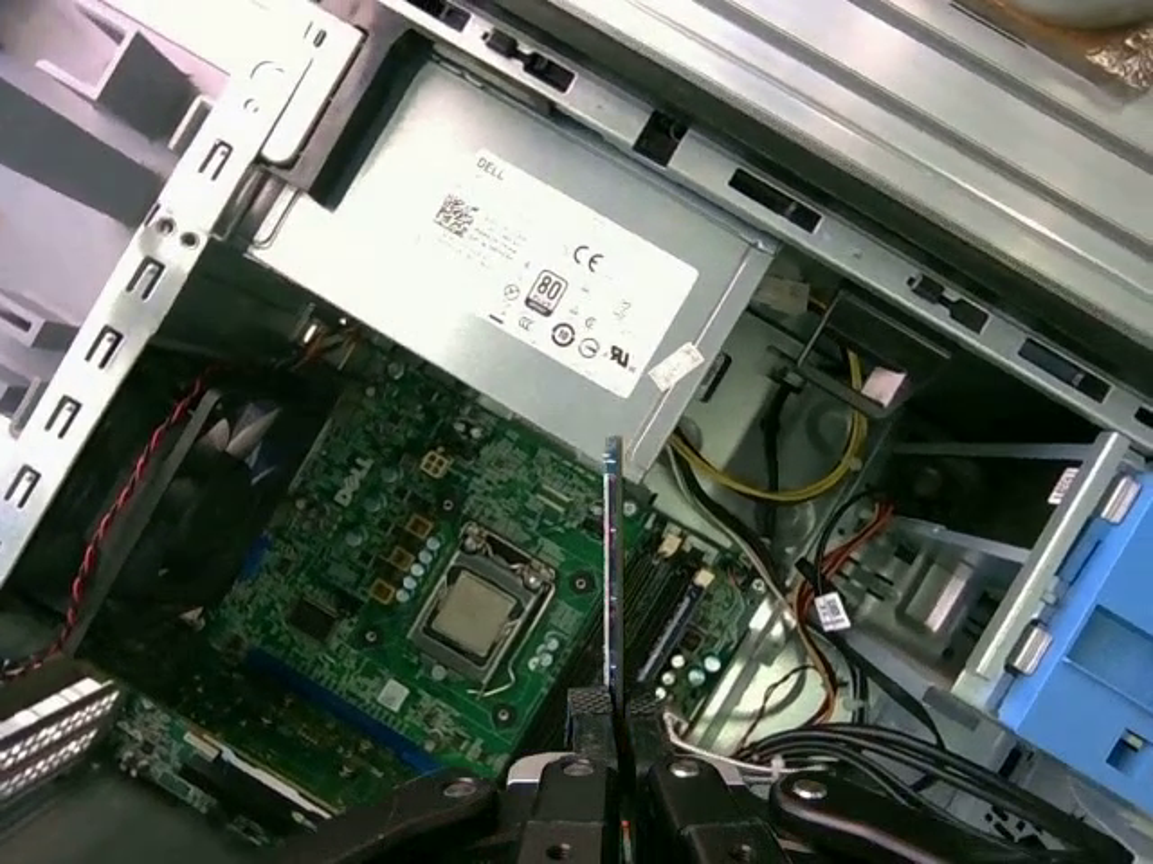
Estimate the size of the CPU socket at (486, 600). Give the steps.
Real size ~ 6.0 cm
Opposite edges: (445, 667), (512, 560)
Size in the image = sqrt((512 - 445)**2 + (667 - 560)**2) = 126 px
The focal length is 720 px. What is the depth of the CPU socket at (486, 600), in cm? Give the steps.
Distance from the camera = focal length * real size / size in the image = 720 * 6.0 / 126 = 34.3 cm
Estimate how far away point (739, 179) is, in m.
0.200
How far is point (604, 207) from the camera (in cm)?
20.5
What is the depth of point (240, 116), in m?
0.195
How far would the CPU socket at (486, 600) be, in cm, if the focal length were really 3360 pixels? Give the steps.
Distance from the camera = focal length * real size / size in the image = 3360 * 6.0 / 126 = 160.0 cm
